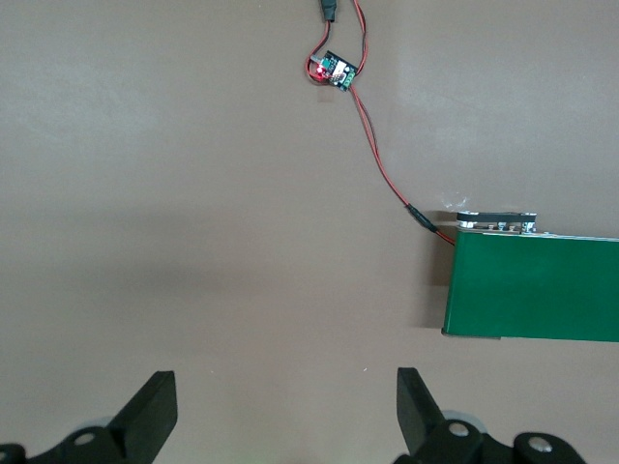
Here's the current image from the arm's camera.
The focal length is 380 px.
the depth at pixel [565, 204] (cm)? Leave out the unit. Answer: 56.1
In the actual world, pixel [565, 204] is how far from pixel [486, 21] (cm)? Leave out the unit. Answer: 29.0
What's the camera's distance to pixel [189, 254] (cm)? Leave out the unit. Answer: 57.0
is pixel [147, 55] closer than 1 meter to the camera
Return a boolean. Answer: true
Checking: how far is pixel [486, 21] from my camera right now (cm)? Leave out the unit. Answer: 50.7
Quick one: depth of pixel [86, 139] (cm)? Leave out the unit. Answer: 53.3
